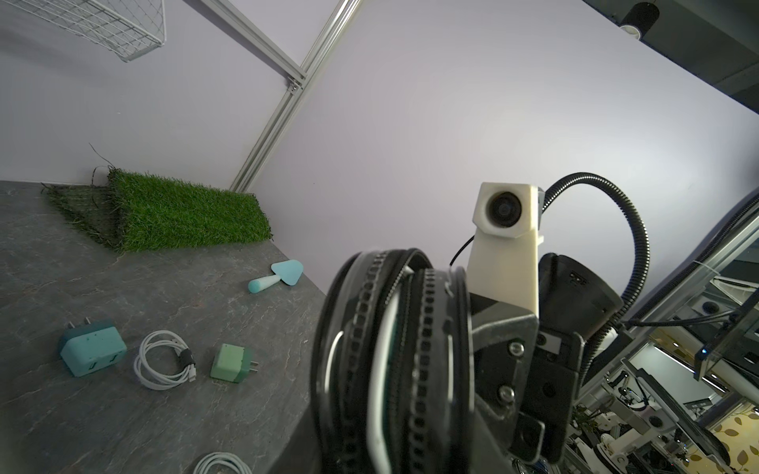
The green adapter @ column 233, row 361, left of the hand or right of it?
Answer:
left
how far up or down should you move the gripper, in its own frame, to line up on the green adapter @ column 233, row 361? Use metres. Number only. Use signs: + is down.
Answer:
0.243
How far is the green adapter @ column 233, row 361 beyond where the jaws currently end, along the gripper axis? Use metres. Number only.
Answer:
0.207
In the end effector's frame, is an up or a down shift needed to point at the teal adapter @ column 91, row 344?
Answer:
down
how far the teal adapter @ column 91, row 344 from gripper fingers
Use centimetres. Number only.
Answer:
38.5
